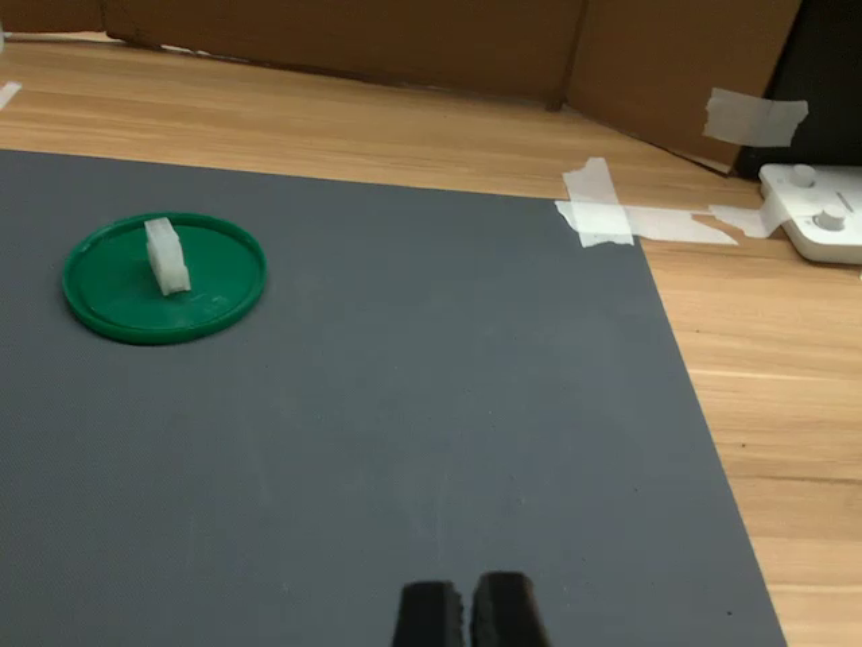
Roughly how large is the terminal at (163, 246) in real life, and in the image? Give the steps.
Real size: about 3.5 cm
Endpoints: (156, 218), (175, 292)
Apparent size = sqrt((175 - 156)^2 + (292 - 218)^2) = 76 px
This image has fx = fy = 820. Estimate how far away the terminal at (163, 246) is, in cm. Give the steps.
Depth = focal length * real size / apparent size = 820 * 3.5 / 76 = 37.8 cm
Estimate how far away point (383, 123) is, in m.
0.523
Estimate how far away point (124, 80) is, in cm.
52.4
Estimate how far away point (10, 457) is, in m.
0.298
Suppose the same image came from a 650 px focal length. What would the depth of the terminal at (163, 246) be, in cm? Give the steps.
Depth = focal length * real size / apparent size = 650 * 3.5 / 76 = 29.9 cm
